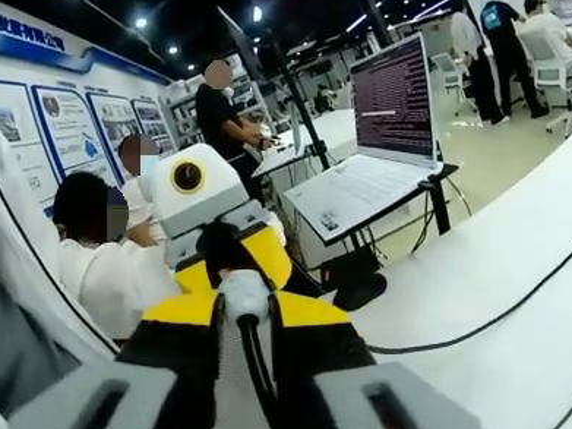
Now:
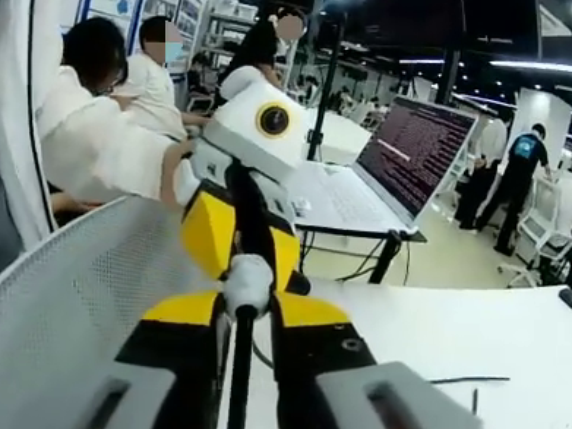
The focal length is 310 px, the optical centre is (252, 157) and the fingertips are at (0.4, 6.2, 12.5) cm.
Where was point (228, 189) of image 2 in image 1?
[199, 251]
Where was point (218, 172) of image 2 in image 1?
[190, 248]
